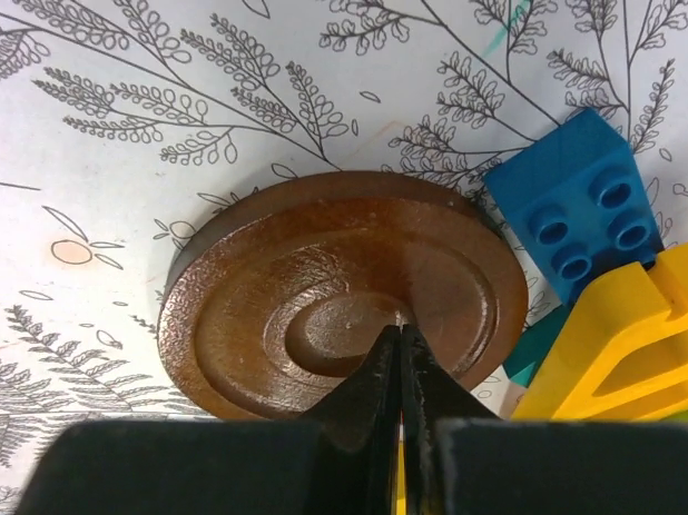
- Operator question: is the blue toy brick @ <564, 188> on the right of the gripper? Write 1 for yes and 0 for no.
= 1
